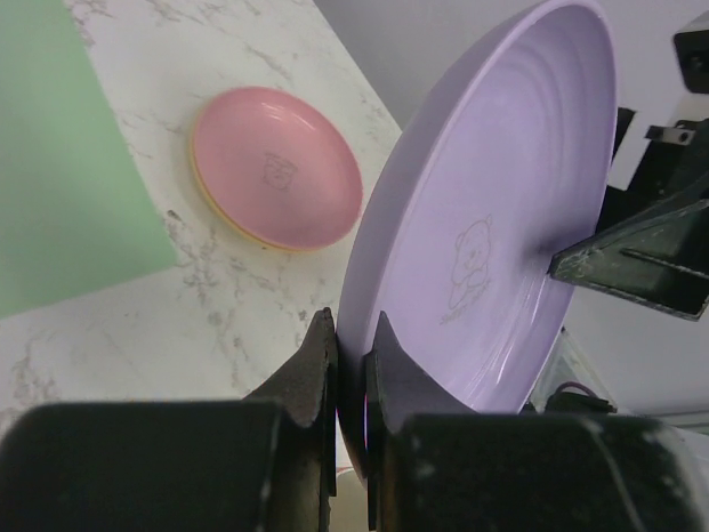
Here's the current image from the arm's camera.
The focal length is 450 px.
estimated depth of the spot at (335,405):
7 centimetres.
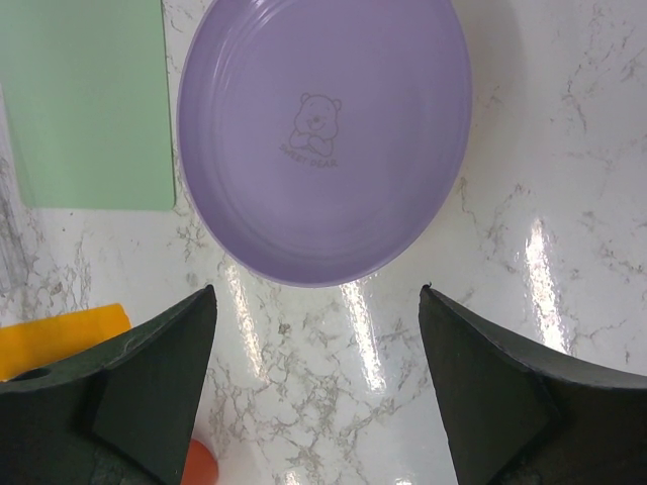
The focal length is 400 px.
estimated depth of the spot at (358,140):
25 centimetres.
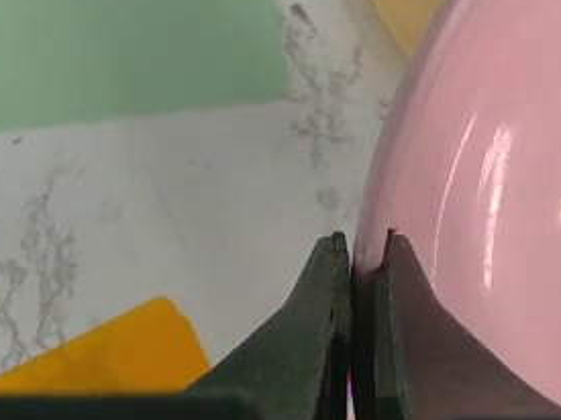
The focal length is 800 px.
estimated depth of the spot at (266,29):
44 centimetres.
